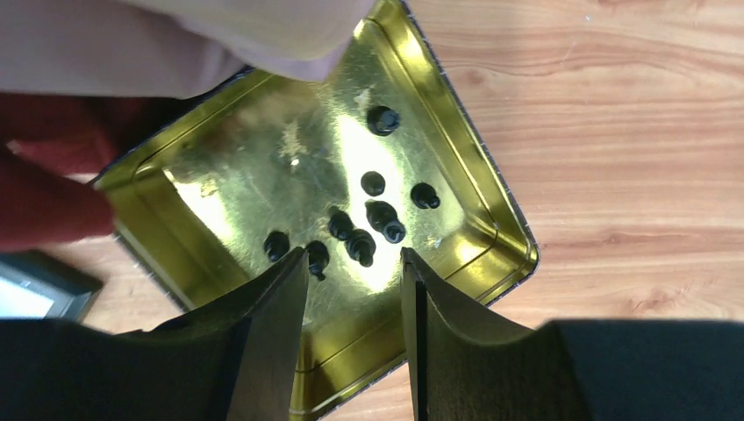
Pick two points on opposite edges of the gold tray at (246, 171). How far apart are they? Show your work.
Real size ≈ 17.2 cm
Opposite edges: (186, 308), (469, 122)
Apparent size = √((469 - 186)² + (308 - 122)²) = 339 px
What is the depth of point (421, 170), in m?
0.24
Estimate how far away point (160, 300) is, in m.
0.23
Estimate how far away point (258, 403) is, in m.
0.08
